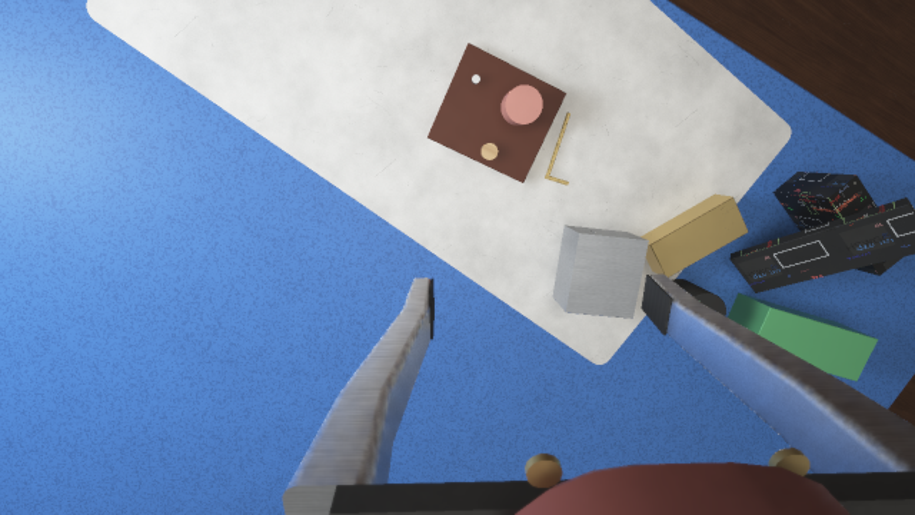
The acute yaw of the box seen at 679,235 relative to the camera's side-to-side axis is 30°.
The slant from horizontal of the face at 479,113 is 0°.
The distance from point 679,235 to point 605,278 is 0.09 m.
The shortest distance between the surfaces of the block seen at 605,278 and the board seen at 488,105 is 0.06 m.
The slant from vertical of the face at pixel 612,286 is 90°.
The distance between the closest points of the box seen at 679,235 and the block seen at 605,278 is 0.01 m.
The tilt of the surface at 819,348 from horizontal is 0°.
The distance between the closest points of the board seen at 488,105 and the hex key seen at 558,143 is 0.01 m.
